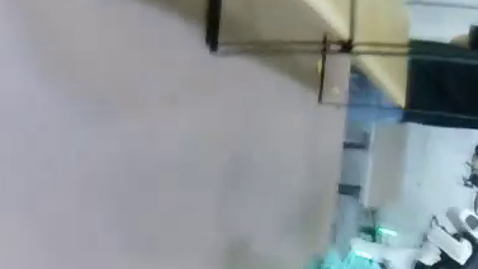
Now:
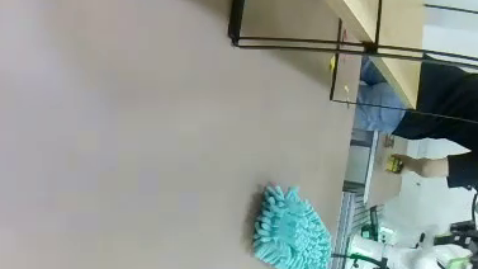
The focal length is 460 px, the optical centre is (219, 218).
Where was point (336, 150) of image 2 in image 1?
[327, 153]
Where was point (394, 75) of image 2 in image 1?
[376, 72]
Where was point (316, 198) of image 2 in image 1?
[307, 201]
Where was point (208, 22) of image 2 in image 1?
[187, 32]
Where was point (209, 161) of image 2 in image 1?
[192, 167]
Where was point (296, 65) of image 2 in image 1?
[278, 69]
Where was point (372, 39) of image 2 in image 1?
[345, 37]
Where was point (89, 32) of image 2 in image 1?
[64, 45]
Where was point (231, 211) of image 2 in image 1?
[217, 215]
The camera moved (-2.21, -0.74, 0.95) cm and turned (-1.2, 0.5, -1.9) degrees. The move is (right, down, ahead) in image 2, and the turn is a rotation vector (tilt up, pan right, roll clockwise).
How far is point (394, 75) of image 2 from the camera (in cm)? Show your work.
Same point in image 1: (376, 72)
Lens distortion: too large to triangulate
Depth by eye ~ 52.4 cm
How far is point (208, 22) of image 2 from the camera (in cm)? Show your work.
Same point in image 1: (187, 32)
Lens distortion: too large to triangulate
Depth by eye ~ 44.0 cm
